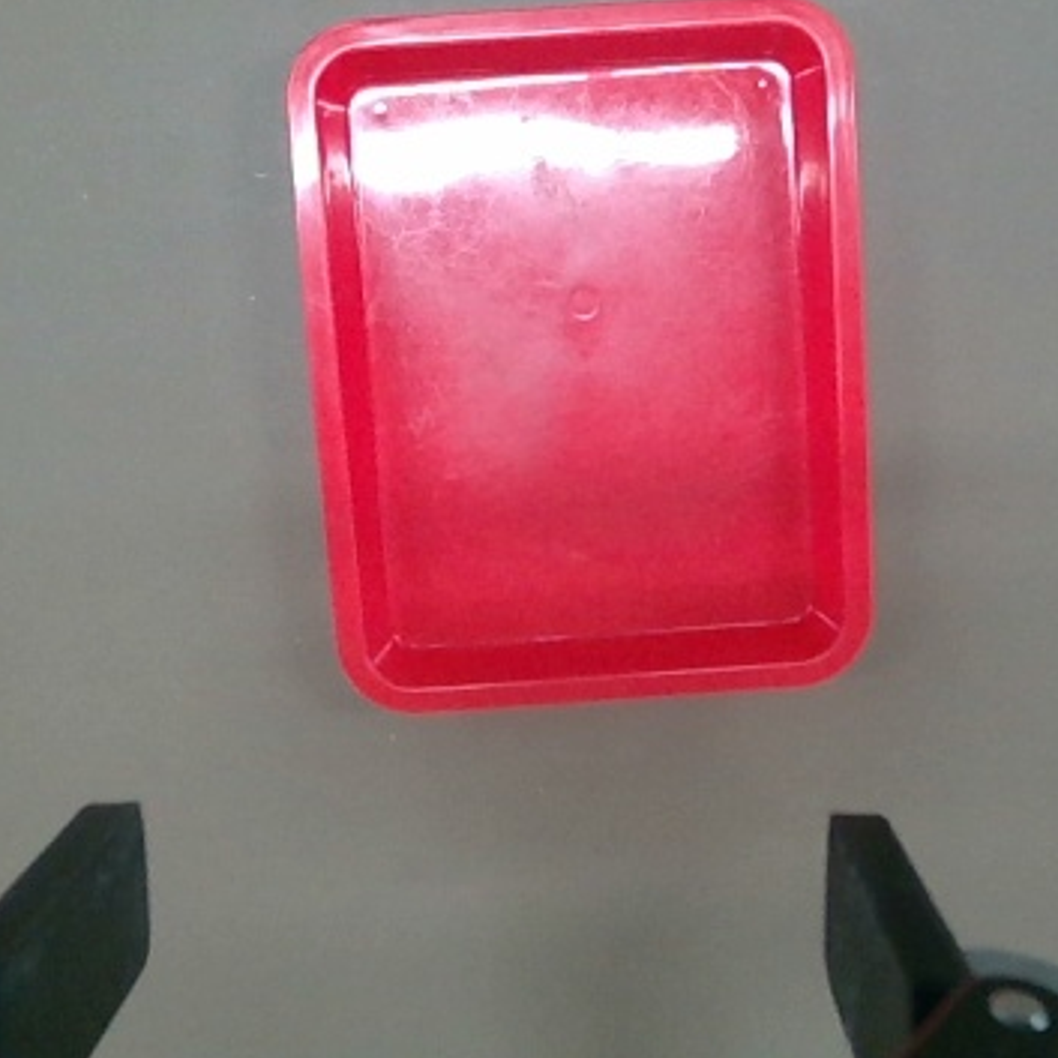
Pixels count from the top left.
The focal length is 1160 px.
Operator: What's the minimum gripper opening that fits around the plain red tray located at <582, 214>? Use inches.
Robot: 10.3 in.
